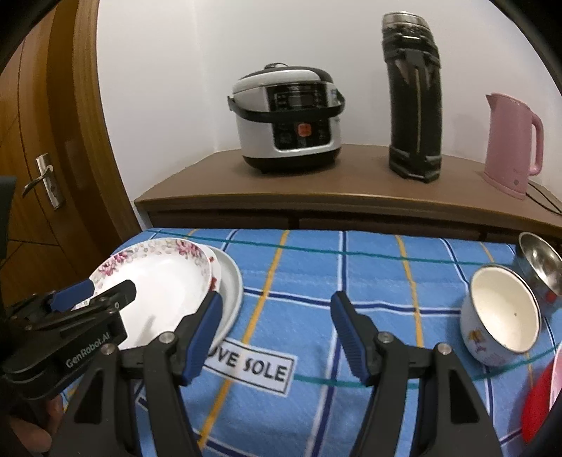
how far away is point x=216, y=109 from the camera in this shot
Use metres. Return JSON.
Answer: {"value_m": 0.629}
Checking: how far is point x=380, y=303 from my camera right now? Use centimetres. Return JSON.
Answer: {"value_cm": 18.7}
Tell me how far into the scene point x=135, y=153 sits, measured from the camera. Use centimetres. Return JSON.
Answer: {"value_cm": 40.0}
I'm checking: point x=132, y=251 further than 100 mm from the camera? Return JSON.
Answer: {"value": true}
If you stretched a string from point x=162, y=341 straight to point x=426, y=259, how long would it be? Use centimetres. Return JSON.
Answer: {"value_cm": 28.0}
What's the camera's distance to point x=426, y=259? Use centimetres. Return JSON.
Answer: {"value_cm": 22.0}
